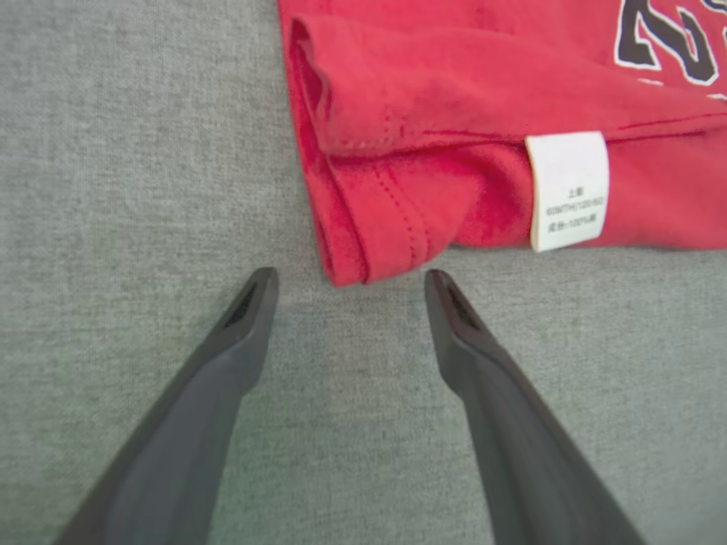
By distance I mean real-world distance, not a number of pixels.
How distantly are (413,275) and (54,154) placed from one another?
0.10 m

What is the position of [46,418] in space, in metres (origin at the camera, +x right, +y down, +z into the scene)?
(-0.073, 0.034, 0.079)

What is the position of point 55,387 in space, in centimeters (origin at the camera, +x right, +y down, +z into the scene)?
(-7.1, 2.7, 8.0)

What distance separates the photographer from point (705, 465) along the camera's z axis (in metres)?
0.17

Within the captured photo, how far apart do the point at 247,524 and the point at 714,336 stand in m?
0.20

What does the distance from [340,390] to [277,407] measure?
18 millimetres

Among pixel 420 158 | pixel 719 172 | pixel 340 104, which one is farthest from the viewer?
pixel 719 172

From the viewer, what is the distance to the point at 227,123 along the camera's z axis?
95mm

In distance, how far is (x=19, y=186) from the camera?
7.7 centimetres

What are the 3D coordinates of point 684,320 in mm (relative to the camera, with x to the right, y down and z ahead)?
(134, 20, 158)

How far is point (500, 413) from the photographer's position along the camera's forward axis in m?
0.07

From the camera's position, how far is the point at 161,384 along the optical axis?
0.288ft

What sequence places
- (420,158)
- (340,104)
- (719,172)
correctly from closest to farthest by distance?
1. (340,104)
2. (420,158)
3. (719,172)

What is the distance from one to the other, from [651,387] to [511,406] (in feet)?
0.40

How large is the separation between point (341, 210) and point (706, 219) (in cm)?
14.6

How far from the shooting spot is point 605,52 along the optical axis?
148mm

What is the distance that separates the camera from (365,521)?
0.355 ft

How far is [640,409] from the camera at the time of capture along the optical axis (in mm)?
148

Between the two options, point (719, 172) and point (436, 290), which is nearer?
point (436, 290)

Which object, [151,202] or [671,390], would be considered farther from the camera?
[671,390]

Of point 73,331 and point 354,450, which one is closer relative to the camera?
point 73,331

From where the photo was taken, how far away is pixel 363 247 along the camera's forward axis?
0.300 ft
